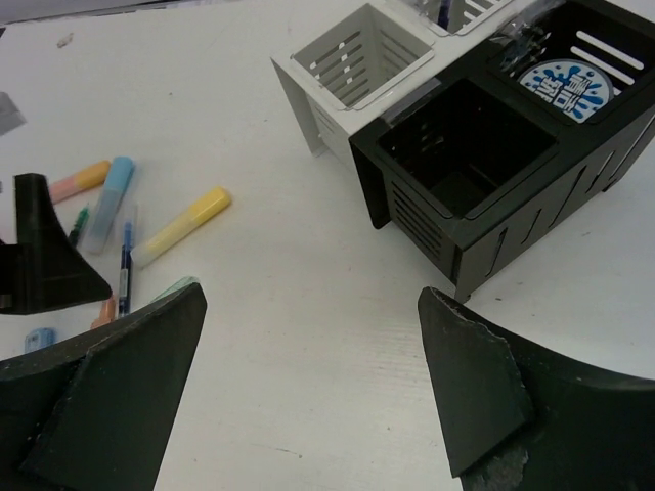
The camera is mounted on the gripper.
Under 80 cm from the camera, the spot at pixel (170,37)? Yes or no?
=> Yes
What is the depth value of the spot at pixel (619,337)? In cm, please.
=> The camera is 29.5 cm from the spot at pixel (619,337).
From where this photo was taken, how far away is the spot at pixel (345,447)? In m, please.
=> I'd say 0.308 m.
